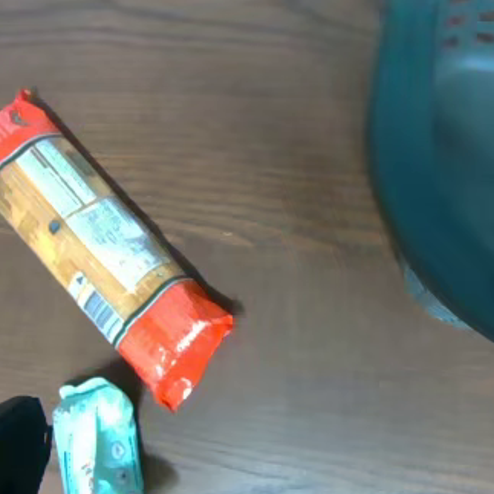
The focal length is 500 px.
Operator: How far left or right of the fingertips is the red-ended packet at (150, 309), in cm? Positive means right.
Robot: -10.0
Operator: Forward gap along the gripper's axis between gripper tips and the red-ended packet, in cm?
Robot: 24.6
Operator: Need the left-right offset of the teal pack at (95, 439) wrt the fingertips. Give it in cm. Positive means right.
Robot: -13.3
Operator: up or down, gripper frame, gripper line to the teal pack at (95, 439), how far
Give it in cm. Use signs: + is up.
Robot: -20.3
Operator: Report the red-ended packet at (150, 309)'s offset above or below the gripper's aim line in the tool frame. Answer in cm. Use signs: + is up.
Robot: -13.2
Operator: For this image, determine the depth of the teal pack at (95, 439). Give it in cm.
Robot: 35.1
